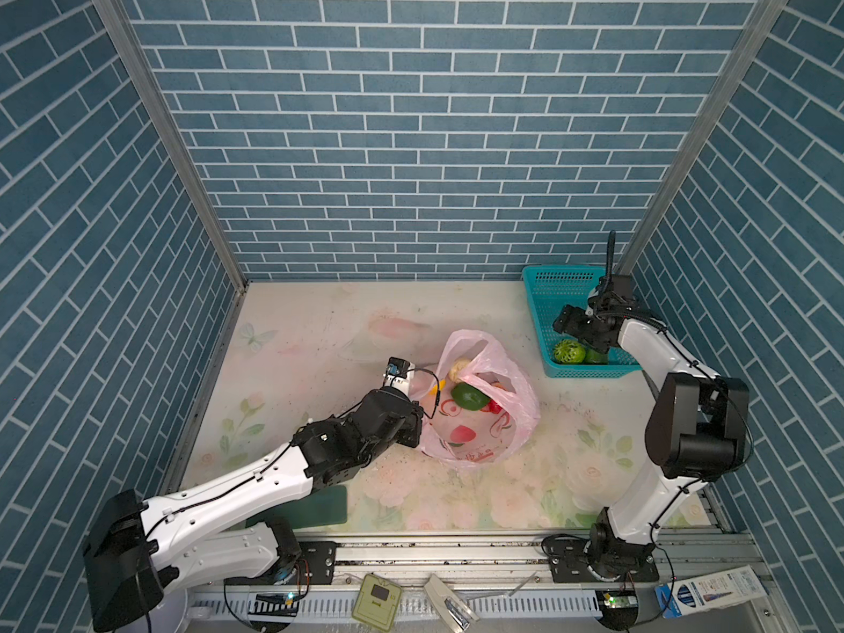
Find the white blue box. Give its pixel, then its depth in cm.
(736, 585), 71.8 cm
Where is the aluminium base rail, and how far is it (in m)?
(705, 579), 0.721 m
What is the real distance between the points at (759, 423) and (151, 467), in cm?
124.5
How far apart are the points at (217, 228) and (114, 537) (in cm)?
84.2
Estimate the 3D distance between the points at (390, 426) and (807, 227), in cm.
77.4
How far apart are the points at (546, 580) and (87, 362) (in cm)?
91.9
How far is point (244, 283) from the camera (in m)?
1.265
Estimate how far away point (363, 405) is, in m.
0.559
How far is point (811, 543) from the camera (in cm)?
66.8
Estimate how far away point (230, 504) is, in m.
0.455
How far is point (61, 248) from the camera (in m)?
0.636
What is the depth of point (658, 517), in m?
0.590
